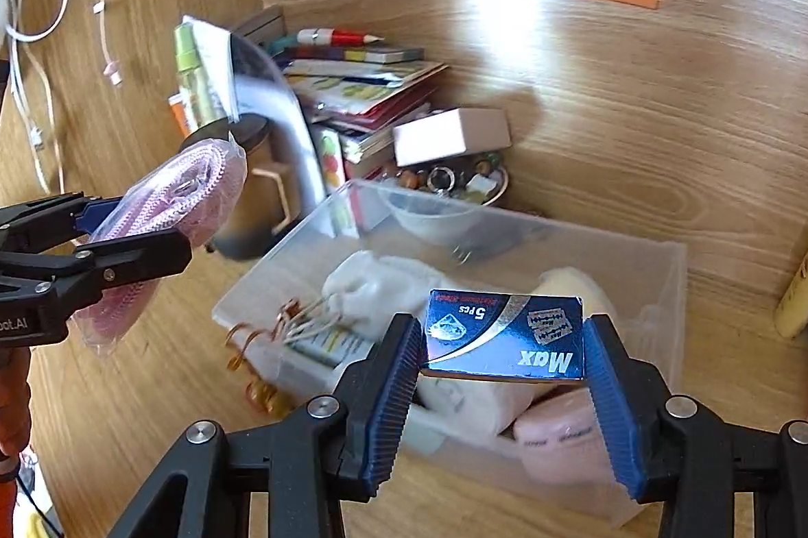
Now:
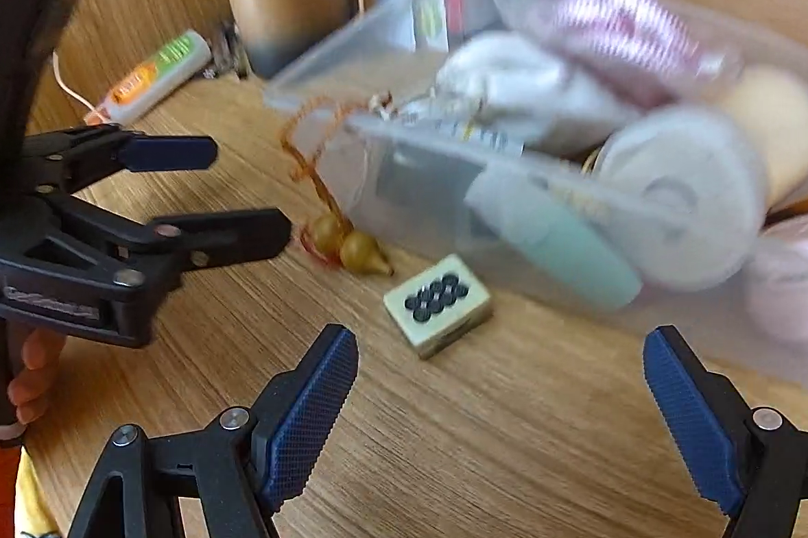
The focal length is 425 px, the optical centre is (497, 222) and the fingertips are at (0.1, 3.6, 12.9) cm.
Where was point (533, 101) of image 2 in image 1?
[369, 312]
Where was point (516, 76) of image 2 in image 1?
[358, 295]
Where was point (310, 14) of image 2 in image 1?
[253, 212]
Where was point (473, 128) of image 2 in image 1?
[340, 334]
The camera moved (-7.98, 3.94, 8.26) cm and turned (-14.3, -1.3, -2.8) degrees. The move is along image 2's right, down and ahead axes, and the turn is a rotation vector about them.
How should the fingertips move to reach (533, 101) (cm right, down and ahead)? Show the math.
In image 1: (369, 312)
Lens distortion: small
Without the rotation = (369, 312) rotated by (14.3, 1.3, 2.8) degrees = (380, 198)
Parallax in x = 380 - 533 = -153 px
Pixels from centre = 380 - 497 = -117 px
Depth = (focal length * move right - pixels from centre * move ahead) / parallax = (425 * (-7.98) - (-117) * 8.26) / (-153) = (-3391.5 - (-966.42)) / (-153) = -2425.08 / (-153) = 15.9 cm
Right of the camera: about 1.4 cm
Down from the camera: about -4.7 cm
Offset = (right, down, depth) - fingertips = (1.4, -4.7, 15.9) - (0.1, 3.6, 12.9) = (1.3, -8.3, 3.0) cm
Between the fingers? no
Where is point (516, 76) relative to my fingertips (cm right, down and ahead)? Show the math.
In image 1: (358, 295)
Lens distortion: small
Without the rotation = (358, 295) rotated by (14.3, 1.3, 2.8) degrees = (369, 182)
Parallax in x = 369 - 516 = -147 px
Pixels from centre = 369 - 497 = -128 px
Depth = (focal length * move right - pixels from centre * move ahead) / parallax = (425 * (-7.98) - (-128) * 8.26) / (-147) = (-3391.5 - (-1057.28)) / (-147) = -2334.22 / (-147) = 15.9 cm
Right of the camera: about 0.7 cm
Down from the camera: about -5.7 cm
Offset = (right, down, depth) - fingertips = (0.7, -5.7, 15.9) - (0.1, 3.6, 12.9) = (0.6, -9.3, 3.0) cm
Between the fingers? no
